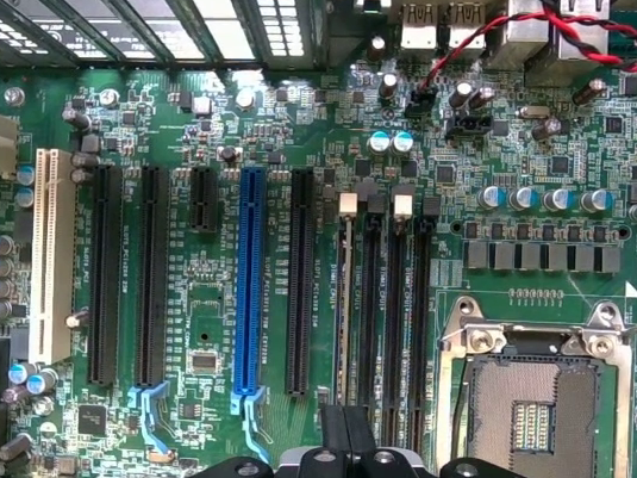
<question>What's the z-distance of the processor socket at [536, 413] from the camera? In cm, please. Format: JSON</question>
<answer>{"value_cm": 19}</answer>
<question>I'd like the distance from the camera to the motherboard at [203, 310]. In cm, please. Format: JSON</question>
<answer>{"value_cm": 20}</answer>
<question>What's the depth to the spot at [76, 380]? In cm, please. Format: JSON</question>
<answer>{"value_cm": 20}</answer>
